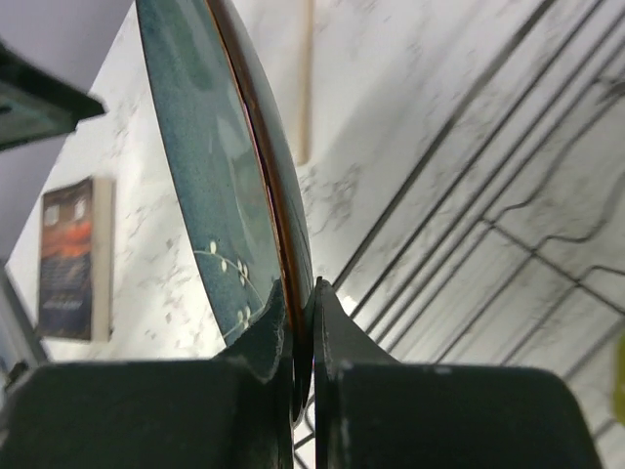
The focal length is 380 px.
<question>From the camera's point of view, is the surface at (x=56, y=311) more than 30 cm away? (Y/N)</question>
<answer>Y</answer>
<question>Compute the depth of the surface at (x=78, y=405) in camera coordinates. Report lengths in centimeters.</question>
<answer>3.1 cm</answer>
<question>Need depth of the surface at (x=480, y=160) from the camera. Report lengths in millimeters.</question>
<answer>287 mm</answer>
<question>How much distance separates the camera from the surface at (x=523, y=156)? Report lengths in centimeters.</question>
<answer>27.3 cm</answer>
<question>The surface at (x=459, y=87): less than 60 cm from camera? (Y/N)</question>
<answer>Y</answer>
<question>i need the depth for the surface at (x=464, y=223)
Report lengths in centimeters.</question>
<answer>28.9 cm</answer>
